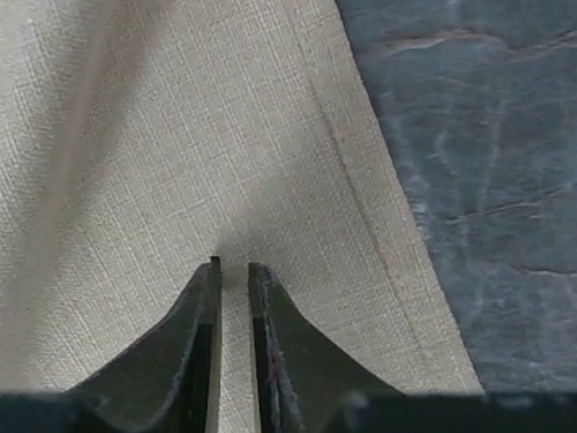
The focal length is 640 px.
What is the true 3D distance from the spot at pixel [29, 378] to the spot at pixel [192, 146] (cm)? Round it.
8 centimetres.
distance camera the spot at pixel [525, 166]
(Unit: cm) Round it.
15 centimetres.
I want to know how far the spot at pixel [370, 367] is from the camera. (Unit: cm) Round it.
9 centimetres.
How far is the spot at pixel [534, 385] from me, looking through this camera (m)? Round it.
0.16 metres.
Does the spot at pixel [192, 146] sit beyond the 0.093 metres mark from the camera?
Yes.
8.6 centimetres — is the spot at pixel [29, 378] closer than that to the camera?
No.
